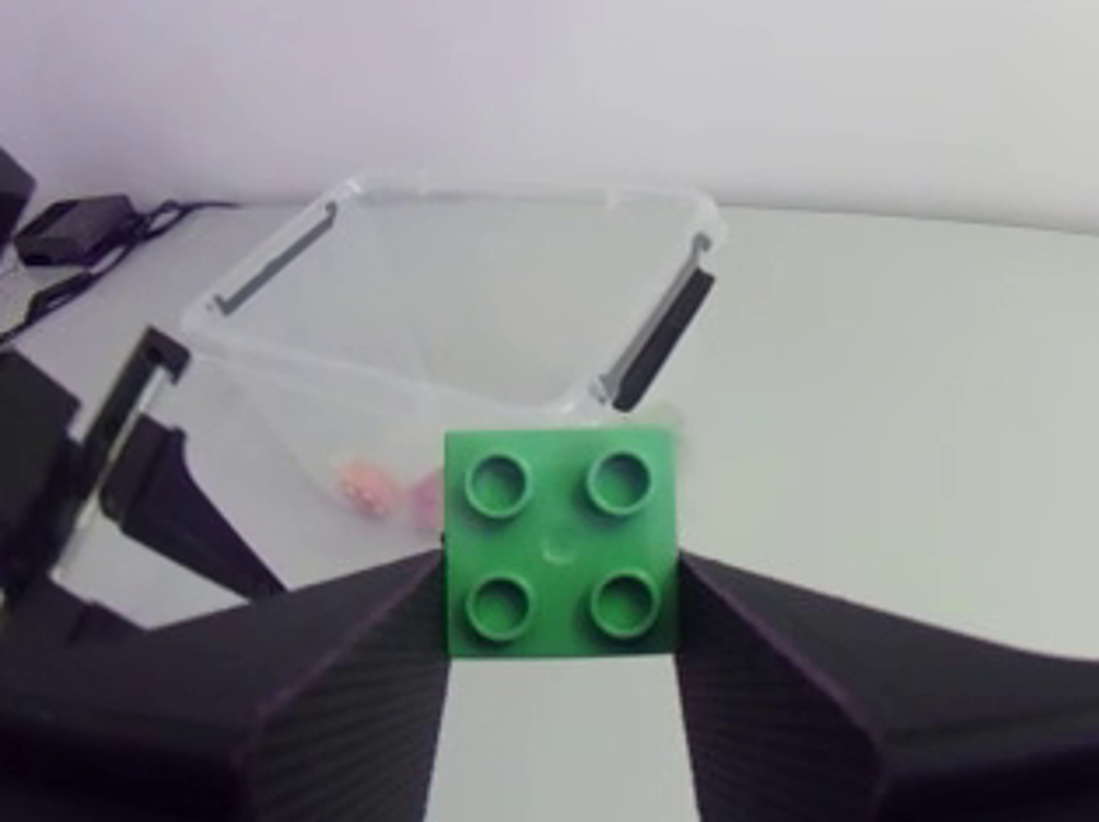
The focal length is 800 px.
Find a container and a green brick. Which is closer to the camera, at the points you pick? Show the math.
Container: pixel (453, 302), depth ≈ 56.8 cm
Green brick: pixel (561, 491), depth ≈ 11.0 cm
Comparison: 11.0 < 56.8
Closer to the camera: green brick
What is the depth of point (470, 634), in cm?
10.6
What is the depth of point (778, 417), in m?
0.53
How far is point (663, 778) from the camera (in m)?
0.36
